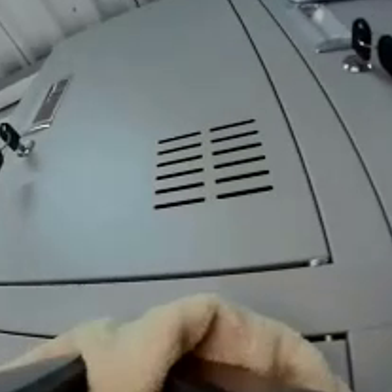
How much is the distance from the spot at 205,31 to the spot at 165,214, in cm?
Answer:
They're about 22.6 cm apart.
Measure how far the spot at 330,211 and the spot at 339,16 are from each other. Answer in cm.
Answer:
My estimate is 21.7 cm.
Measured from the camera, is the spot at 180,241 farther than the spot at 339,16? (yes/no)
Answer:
no
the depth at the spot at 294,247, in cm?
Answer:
That's 13.0 cm.
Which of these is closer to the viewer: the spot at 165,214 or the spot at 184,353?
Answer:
The spot at 184,353 is closer.
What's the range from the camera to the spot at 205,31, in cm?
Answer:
Around 28.5 cm.
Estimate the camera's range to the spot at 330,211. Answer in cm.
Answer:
Somewhere near 13.6 cm.
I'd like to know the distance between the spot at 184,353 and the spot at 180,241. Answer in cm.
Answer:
It comes to 6.7 cm.
